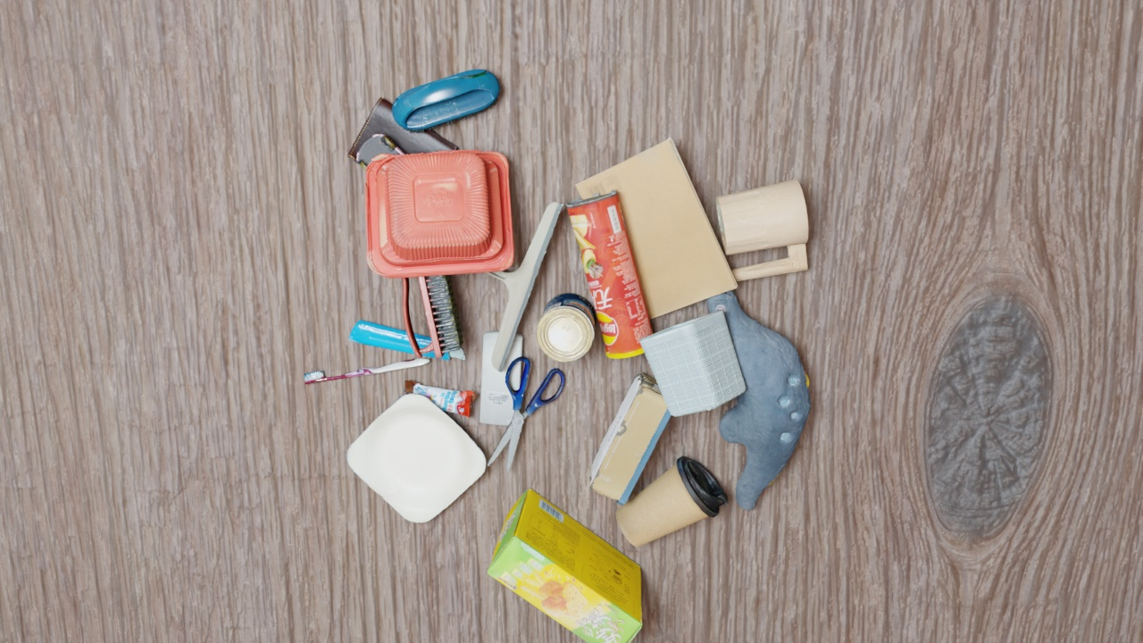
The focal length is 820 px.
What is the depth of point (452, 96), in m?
1.026
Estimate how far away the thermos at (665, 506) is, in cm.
114.6
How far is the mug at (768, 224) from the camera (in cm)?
107.0
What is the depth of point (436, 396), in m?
1.151
